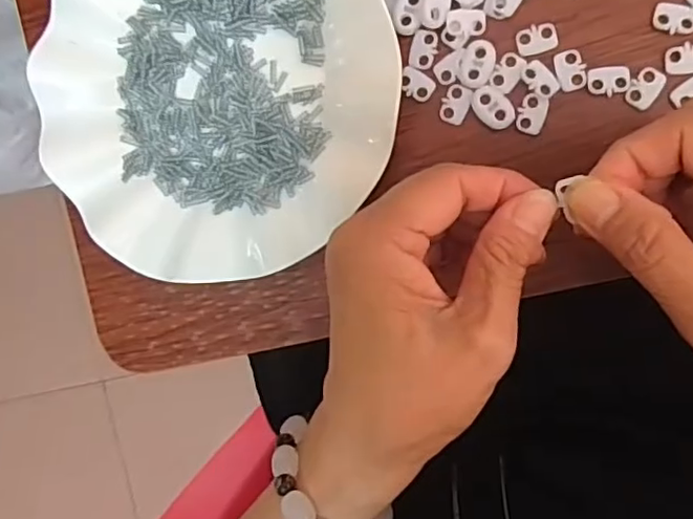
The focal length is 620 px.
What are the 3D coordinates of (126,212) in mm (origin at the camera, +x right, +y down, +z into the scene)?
(-114, -25, 324)

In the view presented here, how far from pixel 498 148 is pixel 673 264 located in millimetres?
117

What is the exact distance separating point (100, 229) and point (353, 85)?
0.149 meters

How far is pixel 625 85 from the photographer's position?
0.275 m

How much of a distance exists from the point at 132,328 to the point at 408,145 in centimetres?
18.1

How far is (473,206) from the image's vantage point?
0.225 m

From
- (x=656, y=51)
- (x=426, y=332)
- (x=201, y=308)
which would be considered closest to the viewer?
(x=426, y=332)

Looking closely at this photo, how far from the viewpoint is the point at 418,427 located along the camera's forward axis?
211 millimetres

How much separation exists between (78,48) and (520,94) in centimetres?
22.6

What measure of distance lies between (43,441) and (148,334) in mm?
1637

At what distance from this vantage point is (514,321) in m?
0.214

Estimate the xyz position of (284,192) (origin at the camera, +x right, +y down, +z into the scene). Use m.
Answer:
(-0.031, -0.034, 0.309)

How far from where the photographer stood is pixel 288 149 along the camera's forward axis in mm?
308

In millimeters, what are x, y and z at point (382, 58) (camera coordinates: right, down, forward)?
(17, -95, 281)

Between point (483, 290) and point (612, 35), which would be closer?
point (483, 290)

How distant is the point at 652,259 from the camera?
0.196 m

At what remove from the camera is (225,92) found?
314 mm

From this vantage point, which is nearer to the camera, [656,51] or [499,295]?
[499,295]

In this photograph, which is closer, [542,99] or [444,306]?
[444,306]

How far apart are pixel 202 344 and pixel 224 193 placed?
0.285 feet

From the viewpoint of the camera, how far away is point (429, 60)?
0.293m

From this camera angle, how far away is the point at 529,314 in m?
0.348

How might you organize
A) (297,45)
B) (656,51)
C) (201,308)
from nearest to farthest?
(656,51) → (297,45) → (201,308)
